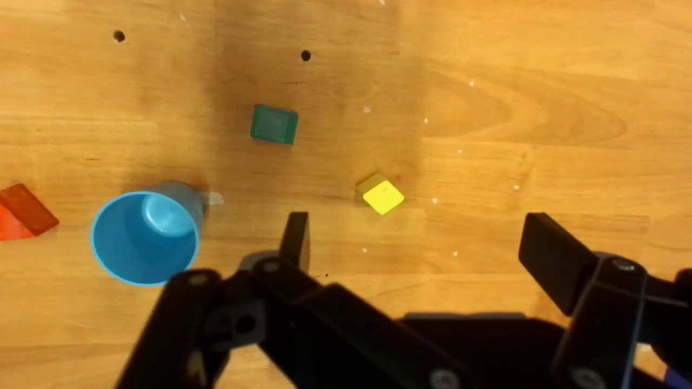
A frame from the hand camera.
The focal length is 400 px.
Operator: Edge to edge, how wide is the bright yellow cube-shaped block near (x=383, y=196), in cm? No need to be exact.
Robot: Close to 4 centimeters.
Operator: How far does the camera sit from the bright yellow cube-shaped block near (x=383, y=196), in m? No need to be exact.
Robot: 0.37 meters from the camera.
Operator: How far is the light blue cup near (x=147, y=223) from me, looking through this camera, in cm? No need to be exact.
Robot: 36 centimeters, roughly.
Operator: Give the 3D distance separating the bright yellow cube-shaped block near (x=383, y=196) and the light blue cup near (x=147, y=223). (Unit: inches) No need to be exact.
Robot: The distance is about 9 inches.
